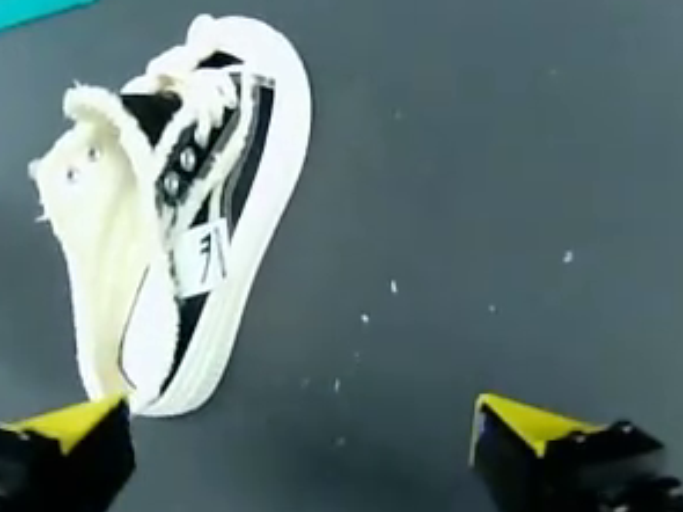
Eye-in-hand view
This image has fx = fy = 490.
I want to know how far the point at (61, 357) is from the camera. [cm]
30.8 cm

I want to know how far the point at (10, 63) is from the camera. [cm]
46.1 cm

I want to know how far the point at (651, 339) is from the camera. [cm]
22.2 cm

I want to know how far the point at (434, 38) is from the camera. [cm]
31.3 cm

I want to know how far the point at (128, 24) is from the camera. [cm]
41.0 cm

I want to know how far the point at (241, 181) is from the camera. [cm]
28.9 cm

